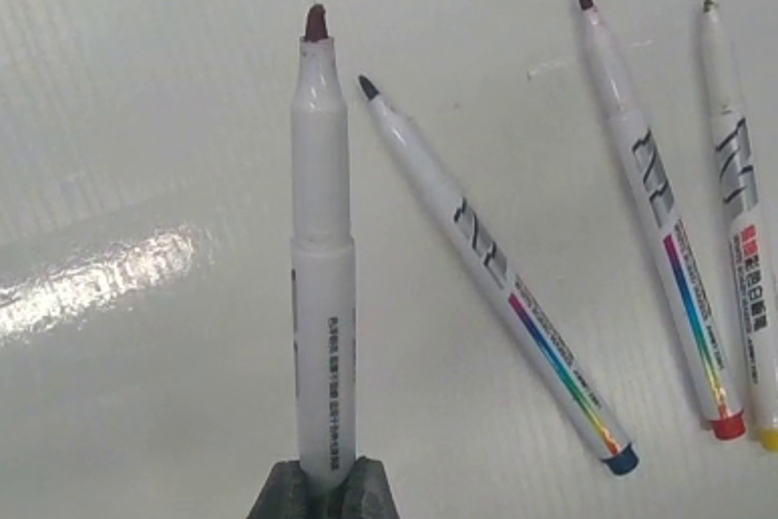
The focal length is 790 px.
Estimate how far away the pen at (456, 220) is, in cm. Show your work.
True size ≈ 13.4 cm
Endpoints: (360, 80), (628, 471)
Size in the image = √((628 - 360)² + (471 - 80)²) = 474 px
Distance = focal length × true size / size in the image = 790 × 13.4 / 474 = 22.3 cm
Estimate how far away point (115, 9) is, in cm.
20.6
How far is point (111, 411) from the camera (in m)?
0.223
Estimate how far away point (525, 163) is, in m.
0.218
